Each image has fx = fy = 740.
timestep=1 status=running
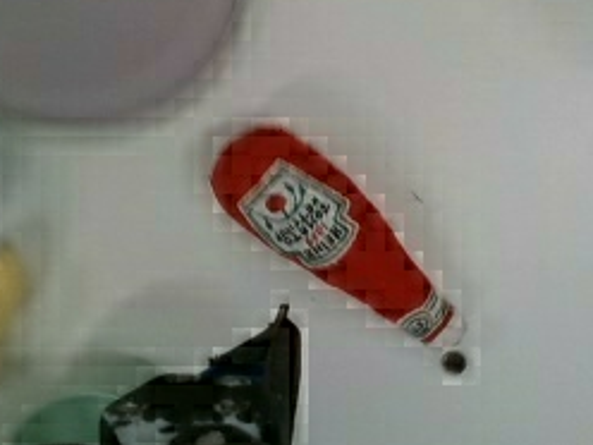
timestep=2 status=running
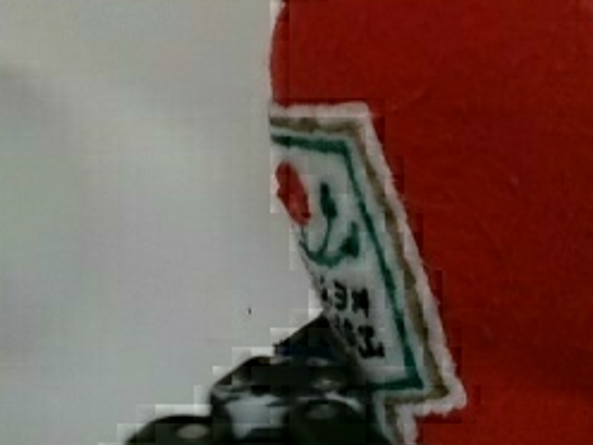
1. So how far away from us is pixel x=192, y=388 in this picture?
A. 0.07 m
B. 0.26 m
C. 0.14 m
B.
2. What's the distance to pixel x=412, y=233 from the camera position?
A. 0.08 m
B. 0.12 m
B.
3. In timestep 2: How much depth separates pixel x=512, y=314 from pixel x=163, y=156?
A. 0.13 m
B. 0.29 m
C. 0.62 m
A.
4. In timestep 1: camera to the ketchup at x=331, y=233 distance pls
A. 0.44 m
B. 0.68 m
A.
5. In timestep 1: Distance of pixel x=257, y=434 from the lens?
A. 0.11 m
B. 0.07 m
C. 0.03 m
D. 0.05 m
A.
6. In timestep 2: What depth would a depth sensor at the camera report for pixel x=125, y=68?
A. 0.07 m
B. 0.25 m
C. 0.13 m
B.
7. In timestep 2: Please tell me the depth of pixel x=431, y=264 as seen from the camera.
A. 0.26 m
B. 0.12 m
B.
